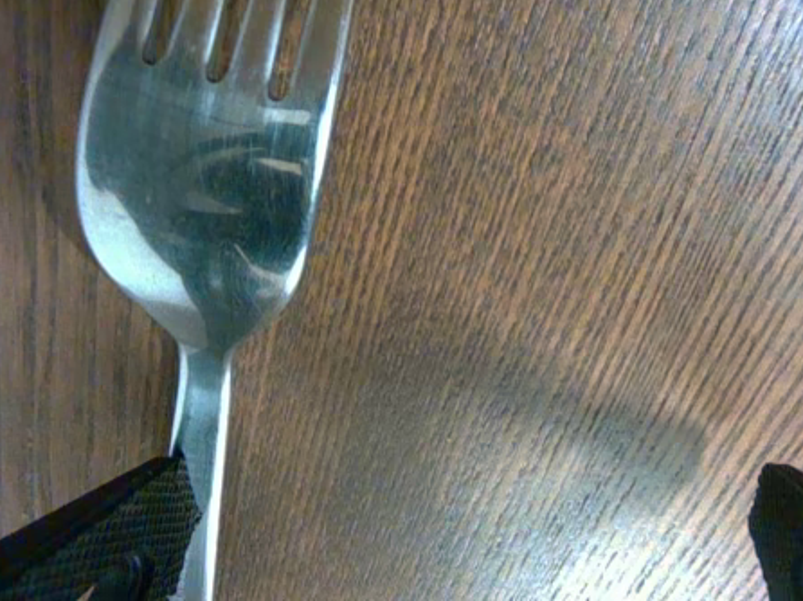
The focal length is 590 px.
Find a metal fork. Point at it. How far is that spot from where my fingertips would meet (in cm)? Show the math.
Where the fingertips would meet: pixel (467, 489), depth ≈ 9.5 cm
Metal fork: pixel (198, 150), depth ≈ 7.9 cm
Forward = object depth − fingertip depth = 7.9 − 9.5 = -1.6 cm
Right of the fingertips ≈ -3.6 cm
Down from the fingertips ≈ -5.2 cm
Distance = √(forward² + right² + down²) = √((-1.6)² + (-3.6)² + (-5.2)²) = 6.5 cm
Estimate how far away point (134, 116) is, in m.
0.077
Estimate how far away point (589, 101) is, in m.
0.078
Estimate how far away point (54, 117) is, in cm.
7.7
